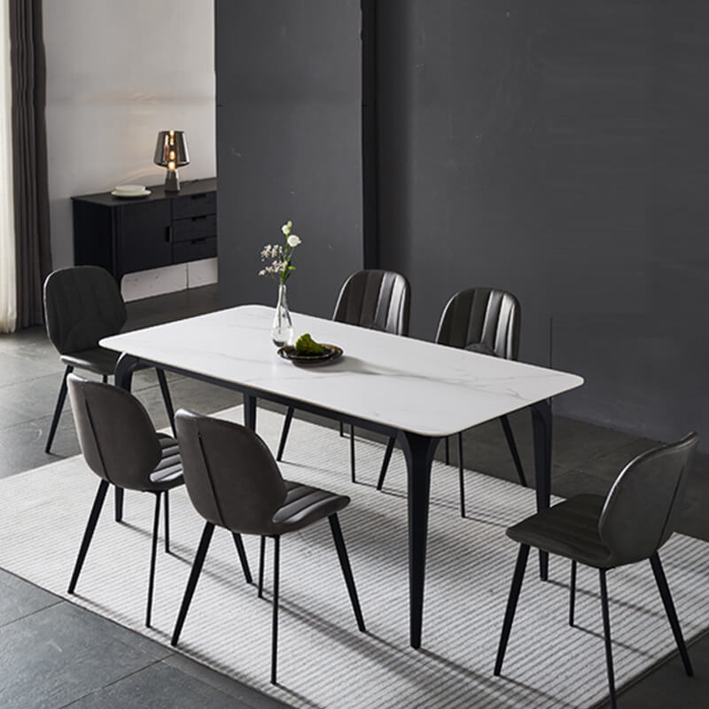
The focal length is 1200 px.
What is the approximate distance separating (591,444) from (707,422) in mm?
513

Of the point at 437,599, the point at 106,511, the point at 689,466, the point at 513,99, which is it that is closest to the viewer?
the point at 689,466

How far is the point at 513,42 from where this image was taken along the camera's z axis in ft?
18.1

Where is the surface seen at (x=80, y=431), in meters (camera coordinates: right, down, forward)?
(-0.87, 0.24, 3.79)

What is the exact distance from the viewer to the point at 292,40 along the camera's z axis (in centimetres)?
628

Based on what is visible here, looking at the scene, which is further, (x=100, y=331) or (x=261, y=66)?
(x=261, y=66)

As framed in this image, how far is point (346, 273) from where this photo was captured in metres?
6.29

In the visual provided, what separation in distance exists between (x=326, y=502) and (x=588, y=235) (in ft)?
7.98

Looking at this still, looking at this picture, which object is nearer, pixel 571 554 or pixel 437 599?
pixel 571 554

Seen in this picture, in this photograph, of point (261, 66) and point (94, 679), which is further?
point (261, 66)

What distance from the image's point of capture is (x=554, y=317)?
5672mm

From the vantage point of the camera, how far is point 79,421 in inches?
149

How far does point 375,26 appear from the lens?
6.03m

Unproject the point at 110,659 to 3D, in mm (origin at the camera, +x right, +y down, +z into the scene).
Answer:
(-724, 906, 3547)

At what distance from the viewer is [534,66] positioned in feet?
18.0

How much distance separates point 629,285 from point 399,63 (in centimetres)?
165

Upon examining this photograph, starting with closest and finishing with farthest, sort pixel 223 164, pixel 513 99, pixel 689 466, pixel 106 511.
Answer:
pixel 689 466
pixel 106 511
pixel 513 99
pixel 223 164

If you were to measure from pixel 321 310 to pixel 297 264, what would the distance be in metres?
0.29

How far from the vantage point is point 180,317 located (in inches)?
306

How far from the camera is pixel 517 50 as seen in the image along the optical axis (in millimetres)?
5520

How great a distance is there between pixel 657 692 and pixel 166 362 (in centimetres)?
195

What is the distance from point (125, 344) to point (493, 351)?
4.72 feet

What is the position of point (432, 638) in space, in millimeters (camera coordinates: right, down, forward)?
(239, 875, 3682)
